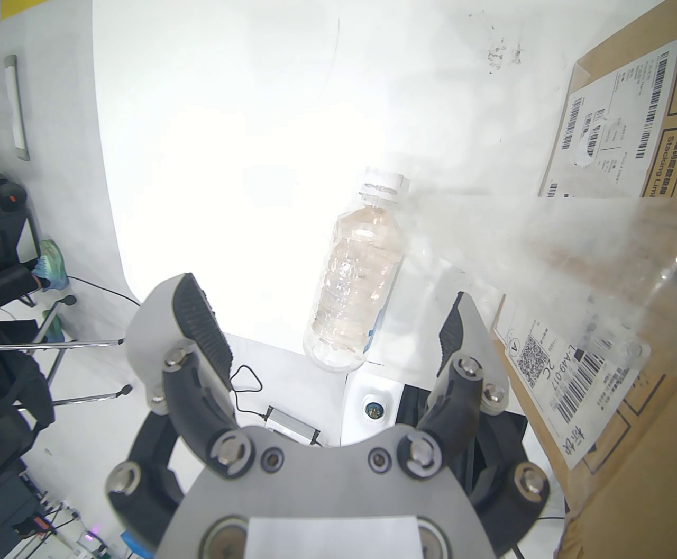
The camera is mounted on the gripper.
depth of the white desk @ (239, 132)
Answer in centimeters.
24.0 cm
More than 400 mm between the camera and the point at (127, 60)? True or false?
False
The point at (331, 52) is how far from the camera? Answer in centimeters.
19.7 cm
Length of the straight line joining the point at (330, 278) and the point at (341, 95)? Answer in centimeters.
15.4 cm
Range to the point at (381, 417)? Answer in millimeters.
635 mm
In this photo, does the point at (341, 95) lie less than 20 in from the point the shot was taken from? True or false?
True
